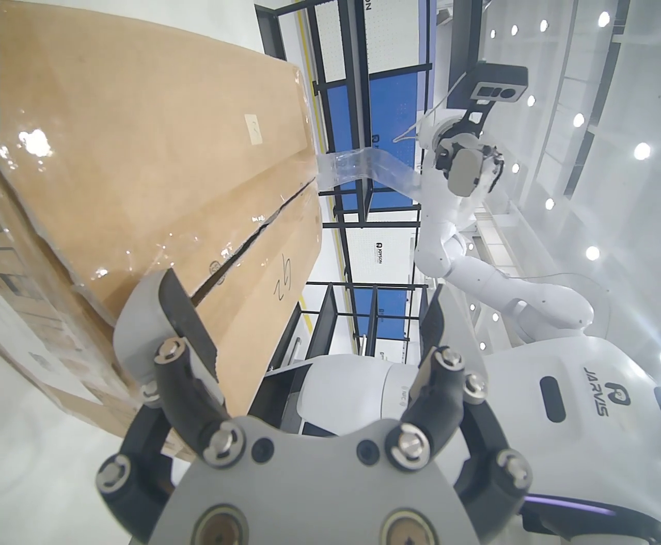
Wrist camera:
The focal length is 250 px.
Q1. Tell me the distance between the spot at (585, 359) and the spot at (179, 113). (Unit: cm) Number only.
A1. 55.5

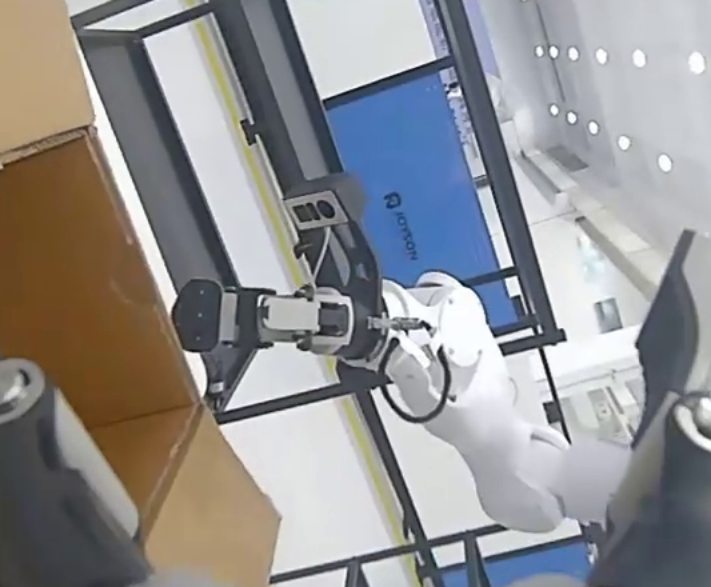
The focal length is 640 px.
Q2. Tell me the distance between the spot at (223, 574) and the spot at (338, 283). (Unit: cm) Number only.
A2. 23.1

